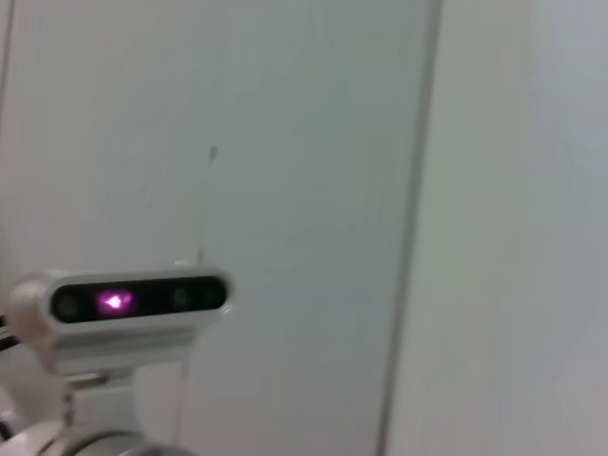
The image puts pixel (167, 229) at a depth of 1.43 metres.
From the lens, pixel (396, 353) is about 1.42 metres away.
Taking depth into account, pixel (71, 22) and pixel (290, 171) are 0.44 metres apart.
The actual distance between pixel (370, 403) and pixel (373, 85) is close to 0.56 metres.
From where the picture was taken, pixel (373, 85) is about 1.42 metres away.
The vector from pixel (396, 353) to pixel (165, 77) has a length of 0.62 metres.
